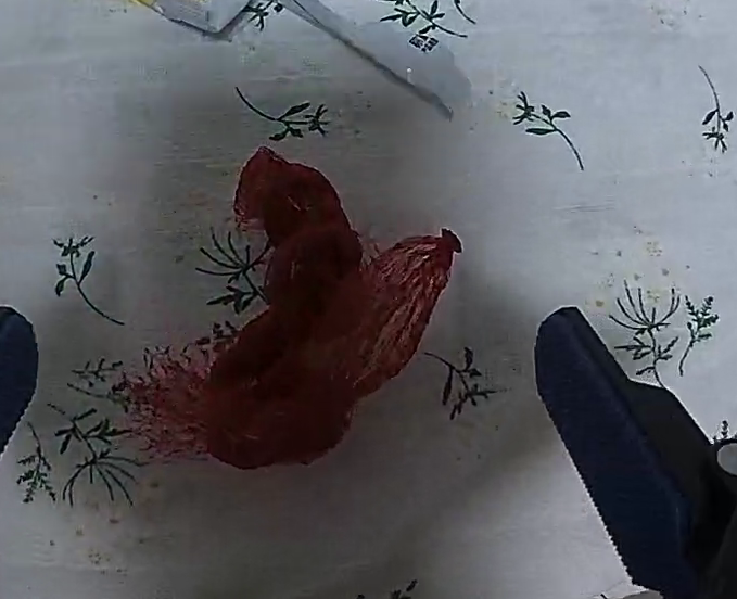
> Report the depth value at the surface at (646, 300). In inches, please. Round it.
It's 7 in away.
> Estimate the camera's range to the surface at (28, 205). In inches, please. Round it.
The surface at (28, 205) sits about 7 in away.
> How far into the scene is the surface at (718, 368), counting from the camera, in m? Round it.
Roughly 0.19 m from the viewpoint.
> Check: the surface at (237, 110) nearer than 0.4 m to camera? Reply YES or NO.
YES
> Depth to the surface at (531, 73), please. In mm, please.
Approximately 199 mm.
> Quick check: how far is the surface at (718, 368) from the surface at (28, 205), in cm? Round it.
About 21 cm.
